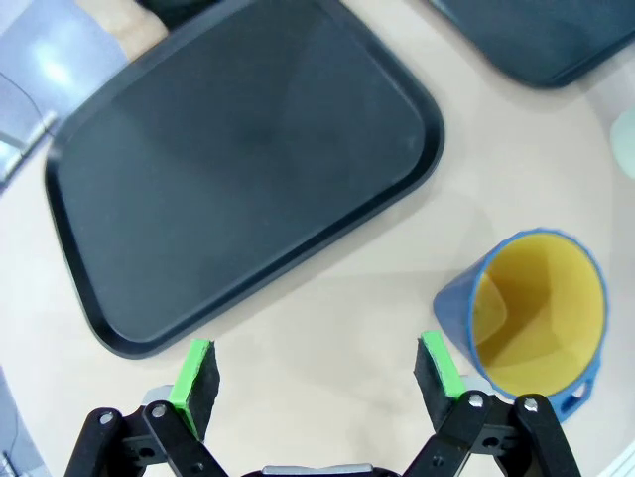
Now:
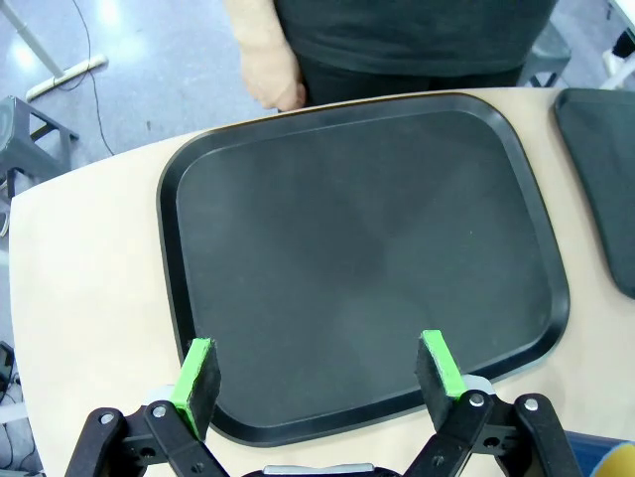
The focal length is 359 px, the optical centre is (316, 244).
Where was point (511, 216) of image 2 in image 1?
[336, 56]
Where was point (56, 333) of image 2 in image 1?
[12, 322]
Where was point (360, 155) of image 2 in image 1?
[175, 74]
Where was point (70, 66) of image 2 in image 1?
[29, 134]
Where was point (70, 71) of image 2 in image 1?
[31, 138]
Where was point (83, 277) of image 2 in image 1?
[18, 269]
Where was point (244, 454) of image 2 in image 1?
[147, 372]
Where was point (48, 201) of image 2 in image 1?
out of view
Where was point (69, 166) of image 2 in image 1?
hidden
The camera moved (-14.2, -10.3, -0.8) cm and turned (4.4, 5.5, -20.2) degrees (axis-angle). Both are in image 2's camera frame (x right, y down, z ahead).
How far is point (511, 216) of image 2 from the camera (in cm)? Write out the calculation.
Match in image 1: (336, 56)
Lens distortion: too large to triangulate
Depth by eye ≈ 30.4 cm
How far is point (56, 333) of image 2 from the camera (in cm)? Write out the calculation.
Match in image 1: (12, 322)
Lens distortion: too large to triangulate
Depth by eye ≈ 26.6 cm
